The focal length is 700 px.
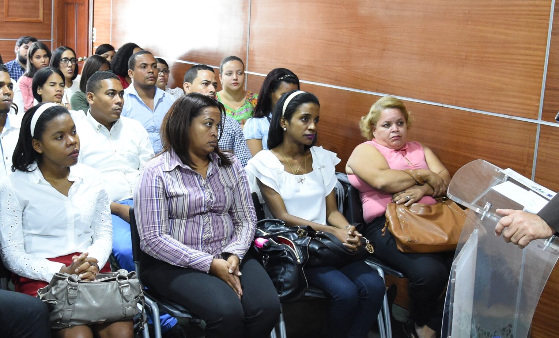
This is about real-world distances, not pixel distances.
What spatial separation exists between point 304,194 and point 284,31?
2066 mm

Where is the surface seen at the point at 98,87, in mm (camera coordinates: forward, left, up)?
(4038, 1057, 478)

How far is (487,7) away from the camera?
12.5 feet

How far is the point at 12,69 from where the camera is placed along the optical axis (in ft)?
21.7

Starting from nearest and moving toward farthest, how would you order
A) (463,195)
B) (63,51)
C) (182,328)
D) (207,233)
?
(463,195) → (207,233) → (182,328) → (63,51)

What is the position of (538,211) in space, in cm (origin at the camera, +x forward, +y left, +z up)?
(231, -84, -14)

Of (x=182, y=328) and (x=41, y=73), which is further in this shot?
(x=41, y=73)

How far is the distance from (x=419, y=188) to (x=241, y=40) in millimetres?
2682

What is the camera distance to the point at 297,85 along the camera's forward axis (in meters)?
4.78

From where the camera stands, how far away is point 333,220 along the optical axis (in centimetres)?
376

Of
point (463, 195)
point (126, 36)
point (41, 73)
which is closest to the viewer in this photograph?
point (463, 195)

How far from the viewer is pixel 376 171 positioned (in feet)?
12.4

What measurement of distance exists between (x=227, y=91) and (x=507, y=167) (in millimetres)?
2358

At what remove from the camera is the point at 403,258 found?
3590mm

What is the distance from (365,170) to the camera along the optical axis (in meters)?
3.79

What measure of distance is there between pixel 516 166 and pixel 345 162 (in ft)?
4.65

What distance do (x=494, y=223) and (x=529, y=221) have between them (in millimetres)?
455

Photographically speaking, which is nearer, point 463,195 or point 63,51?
point 463,195

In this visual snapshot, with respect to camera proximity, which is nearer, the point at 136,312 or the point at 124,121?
the point at 136,312

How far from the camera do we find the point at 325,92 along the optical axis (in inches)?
197

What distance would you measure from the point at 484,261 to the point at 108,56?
17.4ft

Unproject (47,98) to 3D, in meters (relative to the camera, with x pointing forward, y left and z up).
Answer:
(4.73, 1.58, 0.48)

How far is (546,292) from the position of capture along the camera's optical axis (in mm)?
3684
